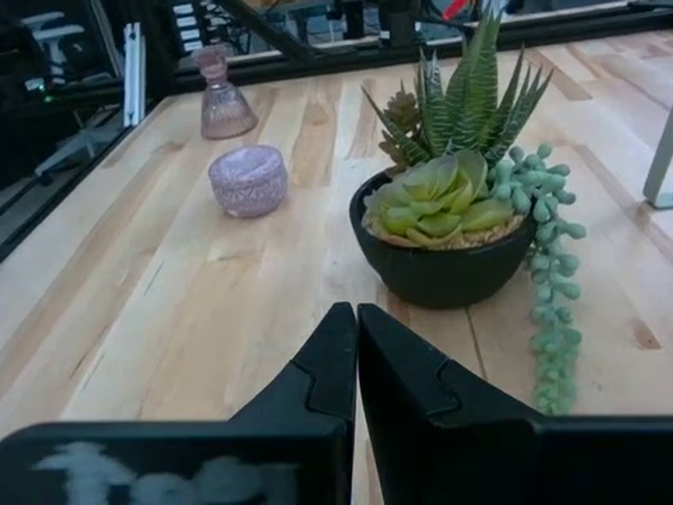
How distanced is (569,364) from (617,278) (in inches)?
3.06

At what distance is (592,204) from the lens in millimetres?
329

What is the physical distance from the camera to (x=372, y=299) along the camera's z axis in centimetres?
28.1

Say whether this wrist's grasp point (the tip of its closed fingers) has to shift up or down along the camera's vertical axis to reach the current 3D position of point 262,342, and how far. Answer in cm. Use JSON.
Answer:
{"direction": "down", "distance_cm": 3.4}

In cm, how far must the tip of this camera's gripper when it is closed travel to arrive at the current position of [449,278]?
12.9

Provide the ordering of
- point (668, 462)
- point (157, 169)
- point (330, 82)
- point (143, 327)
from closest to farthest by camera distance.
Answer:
point (668, 462)
point (143, 327)
point (157, 169)
point (330, 82)

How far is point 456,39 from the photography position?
0.628 m

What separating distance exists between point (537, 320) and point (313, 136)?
1.067ft

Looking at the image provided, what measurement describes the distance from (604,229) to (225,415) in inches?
10.38

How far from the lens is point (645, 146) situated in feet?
1.247

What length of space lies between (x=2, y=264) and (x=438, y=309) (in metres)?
0.351

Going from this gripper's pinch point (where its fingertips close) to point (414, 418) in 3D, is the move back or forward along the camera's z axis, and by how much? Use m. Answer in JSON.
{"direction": "back", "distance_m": 0.043}

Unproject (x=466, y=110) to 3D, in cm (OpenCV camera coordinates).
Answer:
(6.9, -7.6, 24.5)

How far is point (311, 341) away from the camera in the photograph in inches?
3.28

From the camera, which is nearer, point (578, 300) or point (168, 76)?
point (578, 300)

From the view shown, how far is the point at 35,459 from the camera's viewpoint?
3.2cm

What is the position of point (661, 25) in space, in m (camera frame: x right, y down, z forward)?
(0.425, -0.297, 0.608)

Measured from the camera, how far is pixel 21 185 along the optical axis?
2.374 m

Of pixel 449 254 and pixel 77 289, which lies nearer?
pixel 449 254

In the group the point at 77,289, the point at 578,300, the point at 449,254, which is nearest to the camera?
the point at 449,254

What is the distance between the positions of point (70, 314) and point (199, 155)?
242 mm

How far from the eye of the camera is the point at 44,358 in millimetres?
274

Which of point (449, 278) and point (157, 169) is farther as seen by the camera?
point (157, 169)

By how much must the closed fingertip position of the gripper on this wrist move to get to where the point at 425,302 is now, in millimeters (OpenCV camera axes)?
(42, 9, 143)

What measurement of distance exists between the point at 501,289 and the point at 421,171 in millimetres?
89

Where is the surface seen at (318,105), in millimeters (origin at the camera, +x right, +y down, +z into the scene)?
(-22, -180, 561)

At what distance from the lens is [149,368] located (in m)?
0.258
